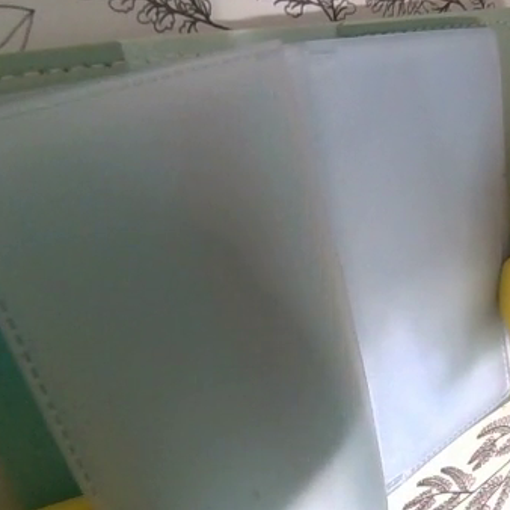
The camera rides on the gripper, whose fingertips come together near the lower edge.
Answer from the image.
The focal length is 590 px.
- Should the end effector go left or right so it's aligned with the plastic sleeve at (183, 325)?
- Left.
